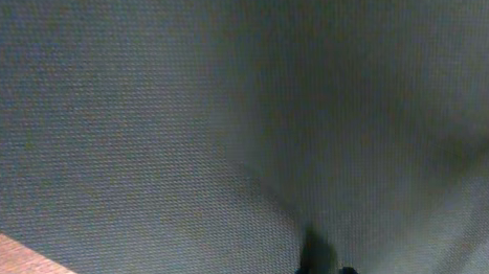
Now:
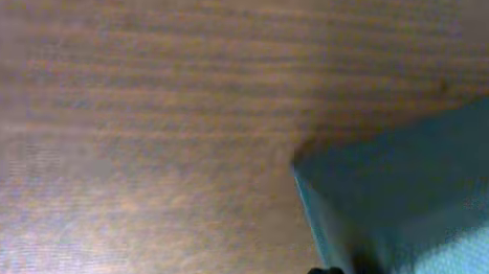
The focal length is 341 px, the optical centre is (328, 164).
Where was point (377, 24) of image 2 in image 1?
out of view
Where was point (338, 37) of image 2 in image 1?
out of view
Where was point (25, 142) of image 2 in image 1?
out of view
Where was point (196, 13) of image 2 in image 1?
out of view
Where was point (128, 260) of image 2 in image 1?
out of view
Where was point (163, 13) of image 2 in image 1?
out of view
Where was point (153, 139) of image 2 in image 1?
out of view
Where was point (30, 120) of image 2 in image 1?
out of view
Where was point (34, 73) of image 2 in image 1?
out of view
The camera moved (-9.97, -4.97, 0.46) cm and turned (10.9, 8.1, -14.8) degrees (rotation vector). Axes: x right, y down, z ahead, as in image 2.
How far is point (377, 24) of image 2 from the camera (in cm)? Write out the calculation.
In image 1: out of view, so can't triangulate
Depth by eye ≈ 12.9 cm
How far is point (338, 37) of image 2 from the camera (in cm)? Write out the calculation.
In image 1: out of view, so can't triangulate
Depth by eye ≈ 12.6 cm
